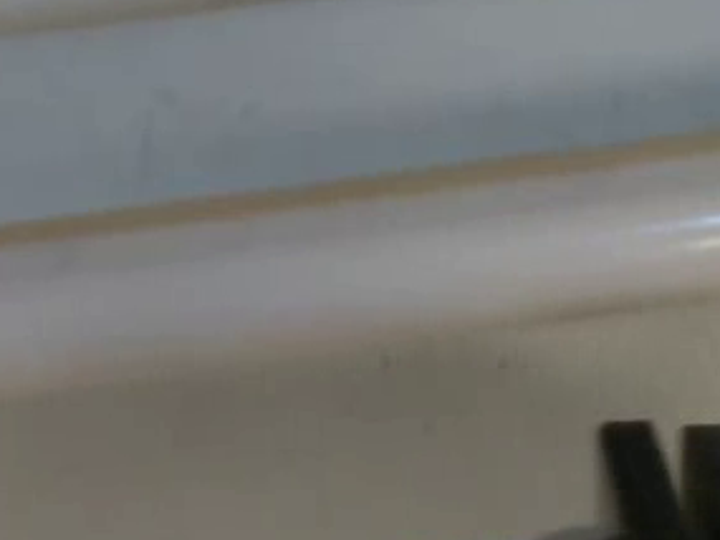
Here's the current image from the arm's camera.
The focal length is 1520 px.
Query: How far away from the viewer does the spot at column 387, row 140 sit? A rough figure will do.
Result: 29 cm.
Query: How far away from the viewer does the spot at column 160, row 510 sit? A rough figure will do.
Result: 27 cm.
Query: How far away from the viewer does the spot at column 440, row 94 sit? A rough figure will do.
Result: 29 cm.
